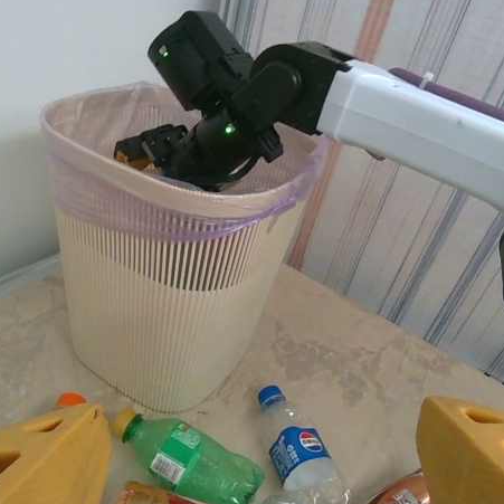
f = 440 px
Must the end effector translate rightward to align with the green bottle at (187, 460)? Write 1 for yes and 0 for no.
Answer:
0
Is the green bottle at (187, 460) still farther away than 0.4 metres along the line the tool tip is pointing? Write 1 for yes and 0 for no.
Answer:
0
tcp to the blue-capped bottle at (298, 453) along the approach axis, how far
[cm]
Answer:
That'd be 24.5 centimetres.
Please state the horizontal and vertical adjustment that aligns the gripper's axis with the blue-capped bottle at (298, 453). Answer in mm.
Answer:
Shift 42 millimetres to the right and 303 millimetres down.
